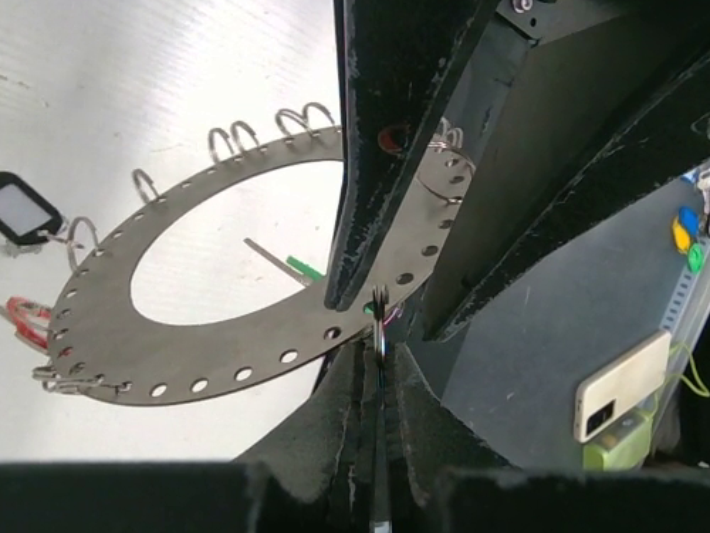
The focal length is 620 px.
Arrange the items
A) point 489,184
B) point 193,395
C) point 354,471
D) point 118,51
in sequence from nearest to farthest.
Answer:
point 354,471, point 489,184, point 193,395, point 118,51

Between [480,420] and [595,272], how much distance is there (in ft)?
0.611

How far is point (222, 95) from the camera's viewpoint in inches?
13.29

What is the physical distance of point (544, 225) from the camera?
0.325ft

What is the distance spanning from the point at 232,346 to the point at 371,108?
0.277 ft

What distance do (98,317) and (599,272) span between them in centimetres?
53.1

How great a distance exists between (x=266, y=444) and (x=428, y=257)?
0.263 ft

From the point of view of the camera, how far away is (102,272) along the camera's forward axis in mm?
196

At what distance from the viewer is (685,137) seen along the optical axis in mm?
79

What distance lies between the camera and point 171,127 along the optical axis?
32.8 cm

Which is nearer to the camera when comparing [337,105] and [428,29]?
[428,29]

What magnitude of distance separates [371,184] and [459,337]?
1.396 feet

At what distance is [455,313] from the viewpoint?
0.123 m

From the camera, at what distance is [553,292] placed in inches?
22.40

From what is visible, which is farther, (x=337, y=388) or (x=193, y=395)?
(x=193, y=395)

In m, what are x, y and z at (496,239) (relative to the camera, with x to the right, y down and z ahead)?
(0.025, -0.005, 0.108)

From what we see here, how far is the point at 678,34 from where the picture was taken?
0.230 feet

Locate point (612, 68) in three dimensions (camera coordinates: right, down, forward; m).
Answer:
(0.036, -0.028, 0.085)

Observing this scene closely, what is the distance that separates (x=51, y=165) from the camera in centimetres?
30.3

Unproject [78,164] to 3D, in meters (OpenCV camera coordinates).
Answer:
(-0.135, -0.050, 0.309)

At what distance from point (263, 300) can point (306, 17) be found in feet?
0.555

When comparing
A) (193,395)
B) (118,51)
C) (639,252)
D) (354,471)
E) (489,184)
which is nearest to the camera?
(354,471)

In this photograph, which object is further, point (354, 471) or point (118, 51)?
point (118, 51)
